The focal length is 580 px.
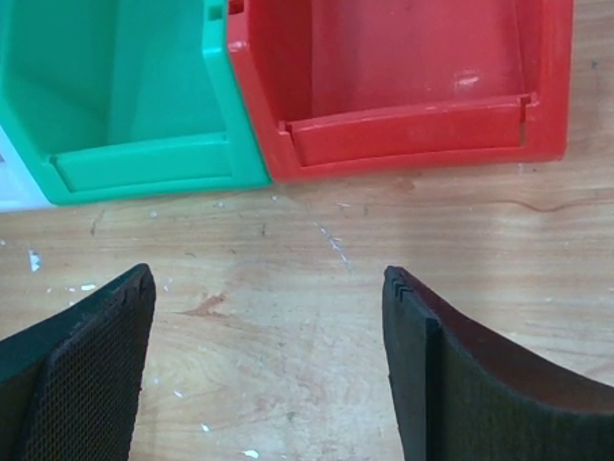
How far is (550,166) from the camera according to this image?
0.250 m

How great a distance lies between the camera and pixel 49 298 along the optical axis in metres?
0.321

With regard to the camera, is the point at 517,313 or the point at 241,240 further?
the point at 241,240

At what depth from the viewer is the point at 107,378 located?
11.1 cm

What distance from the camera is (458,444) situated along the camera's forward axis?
8.6 centimetres

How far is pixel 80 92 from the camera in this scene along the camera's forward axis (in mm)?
304

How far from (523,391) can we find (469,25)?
23.3cm

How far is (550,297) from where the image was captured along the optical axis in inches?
9.49

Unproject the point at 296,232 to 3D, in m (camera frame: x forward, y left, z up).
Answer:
(0.281, 0.005, -0.001)

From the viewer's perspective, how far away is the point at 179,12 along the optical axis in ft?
1.068

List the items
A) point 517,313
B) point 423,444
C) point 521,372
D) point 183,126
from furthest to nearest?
1. point 183,126
2. point 517,313
3. point 423,444
4. point 521,372

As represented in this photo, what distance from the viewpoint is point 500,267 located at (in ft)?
0.818

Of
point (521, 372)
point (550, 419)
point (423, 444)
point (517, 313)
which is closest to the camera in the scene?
point (550, 419)

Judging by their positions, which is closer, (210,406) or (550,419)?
(550,419)

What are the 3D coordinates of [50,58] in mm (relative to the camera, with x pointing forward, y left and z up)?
(283, 128, 86)

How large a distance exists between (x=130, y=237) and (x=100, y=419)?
8.40 inches

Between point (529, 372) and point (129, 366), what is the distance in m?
0.082

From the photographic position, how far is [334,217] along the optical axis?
0.277 m

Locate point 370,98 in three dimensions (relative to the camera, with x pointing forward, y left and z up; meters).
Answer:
(0.278, -0.030, 0.063)

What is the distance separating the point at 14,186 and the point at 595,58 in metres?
0.283

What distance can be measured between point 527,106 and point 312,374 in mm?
146

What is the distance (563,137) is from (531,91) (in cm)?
2.3
